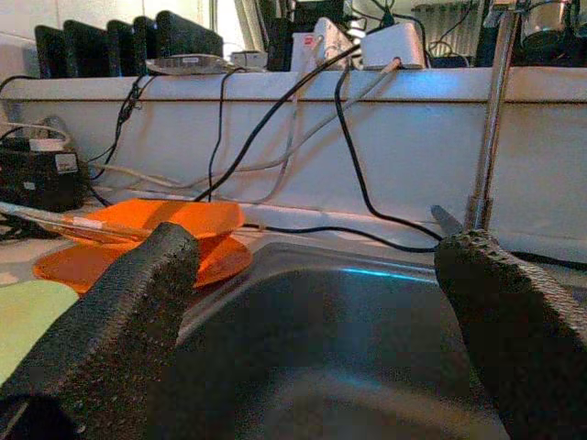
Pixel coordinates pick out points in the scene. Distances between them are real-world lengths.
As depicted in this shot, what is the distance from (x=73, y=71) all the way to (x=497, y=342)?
32.54 inches

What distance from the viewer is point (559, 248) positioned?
0.437 metres

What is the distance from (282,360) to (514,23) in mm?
439

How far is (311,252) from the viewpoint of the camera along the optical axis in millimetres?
486

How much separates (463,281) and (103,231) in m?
0.394

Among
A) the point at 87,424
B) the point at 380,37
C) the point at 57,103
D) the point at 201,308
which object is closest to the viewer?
the point at 87,424

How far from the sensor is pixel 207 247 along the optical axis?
377mm

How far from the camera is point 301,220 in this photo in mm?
550

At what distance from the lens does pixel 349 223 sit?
1.716 ft

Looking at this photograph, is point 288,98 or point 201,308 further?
point 288,98

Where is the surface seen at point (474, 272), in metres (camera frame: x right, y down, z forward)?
(0.042, 0.013, 0.085)

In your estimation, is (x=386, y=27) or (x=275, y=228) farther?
(x=275, y=228)

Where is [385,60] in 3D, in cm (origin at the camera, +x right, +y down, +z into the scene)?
(10.9, -18.3, 43.1)

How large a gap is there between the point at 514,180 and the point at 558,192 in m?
0.049

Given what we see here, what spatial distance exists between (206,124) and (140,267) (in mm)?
524

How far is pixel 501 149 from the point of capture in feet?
1.421

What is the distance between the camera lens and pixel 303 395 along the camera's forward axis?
44.8 cm

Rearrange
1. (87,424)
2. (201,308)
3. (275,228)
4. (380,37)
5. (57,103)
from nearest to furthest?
(87,424), (201,308), (380,37), (275,228), (57,103)

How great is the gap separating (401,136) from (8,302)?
44.3cm

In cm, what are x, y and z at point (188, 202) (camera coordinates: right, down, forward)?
(-14.0, -1.9, 49.4)

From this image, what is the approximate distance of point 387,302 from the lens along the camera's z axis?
436 millimetres

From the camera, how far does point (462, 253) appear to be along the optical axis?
0.294 ft

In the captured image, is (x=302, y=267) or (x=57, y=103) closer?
(x=302, y=267)
